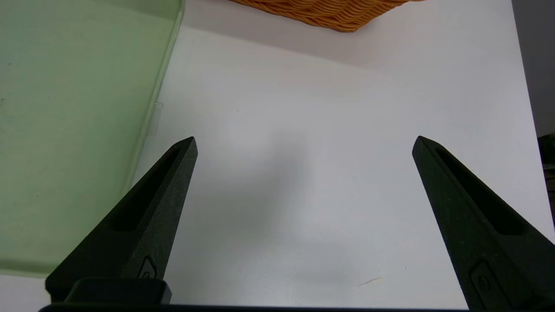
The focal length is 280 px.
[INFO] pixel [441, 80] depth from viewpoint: 31cm.
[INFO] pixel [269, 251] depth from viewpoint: 22cm.
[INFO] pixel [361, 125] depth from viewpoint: 27cm.
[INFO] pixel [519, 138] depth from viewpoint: 31cm.
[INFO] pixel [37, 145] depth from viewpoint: 21cm.
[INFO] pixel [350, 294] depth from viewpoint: 22cm.
